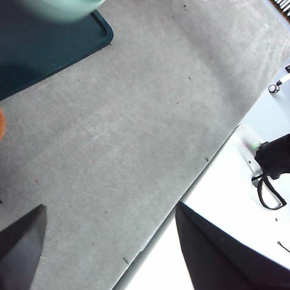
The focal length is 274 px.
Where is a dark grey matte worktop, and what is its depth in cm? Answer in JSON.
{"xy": [113, 138], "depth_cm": 38.6}
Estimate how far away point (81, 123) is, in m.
0.372
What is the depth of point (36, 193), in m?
0.311
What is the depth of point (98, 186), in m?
0.348
